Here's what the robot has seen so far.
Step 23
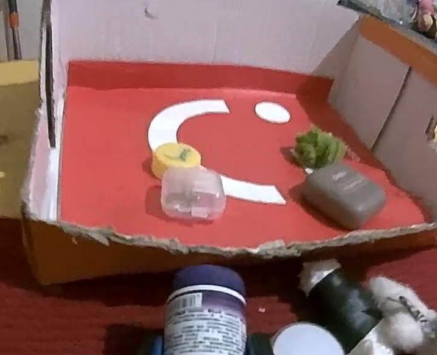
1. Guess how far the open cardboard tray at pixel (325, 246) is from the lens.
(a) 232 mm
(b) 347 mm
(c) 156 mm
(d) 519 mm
c
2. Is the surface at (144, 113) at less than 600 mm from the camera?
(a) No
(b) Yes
b
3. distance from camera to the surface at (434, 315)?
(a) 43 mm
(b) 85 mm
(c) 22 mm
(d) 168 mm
d
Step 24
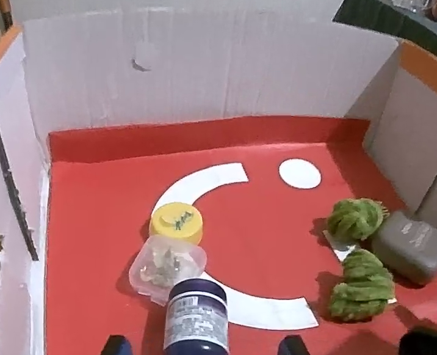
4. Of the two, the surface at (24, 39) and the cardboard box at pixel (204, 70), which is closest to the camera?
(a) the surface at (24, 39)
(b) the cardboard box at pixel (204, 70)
a
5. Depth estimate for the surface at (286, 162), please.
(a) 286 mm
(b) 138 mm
a
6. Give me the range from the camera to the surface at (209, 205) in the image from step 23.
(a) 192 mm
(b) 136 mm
a
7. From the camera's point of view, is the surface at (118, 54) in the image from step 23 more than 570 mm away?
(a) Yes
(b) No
b
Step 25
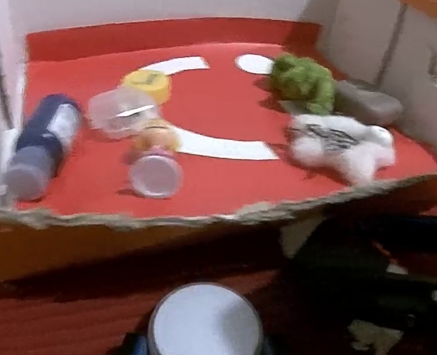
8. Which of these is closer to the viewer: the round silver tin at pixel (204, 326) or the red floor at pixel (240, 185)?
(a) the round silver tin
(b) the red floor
a
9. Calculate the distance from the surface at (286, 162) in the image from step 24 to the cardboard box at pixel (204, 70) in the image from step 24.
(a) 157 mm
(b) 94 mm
b
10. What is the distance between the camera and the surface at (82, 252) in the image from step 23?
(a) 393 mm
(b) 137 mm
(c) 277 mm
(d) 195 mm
b
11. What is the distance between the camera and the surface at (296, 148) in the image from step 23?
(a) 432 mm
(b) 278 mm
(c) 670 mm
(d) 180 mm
b
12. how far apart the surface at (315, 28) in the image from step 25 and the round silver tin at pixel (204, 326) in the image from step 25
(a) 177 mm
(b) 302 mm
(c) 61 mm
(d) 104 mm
b
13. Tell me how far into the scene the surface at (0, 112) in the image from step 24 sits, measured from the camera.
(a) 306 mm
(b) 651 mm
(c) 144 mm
c
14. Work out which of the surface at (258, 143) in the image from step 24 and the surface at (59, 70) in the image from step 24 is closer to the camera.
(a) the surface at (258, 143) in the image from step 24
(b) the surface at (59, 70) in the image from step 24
b
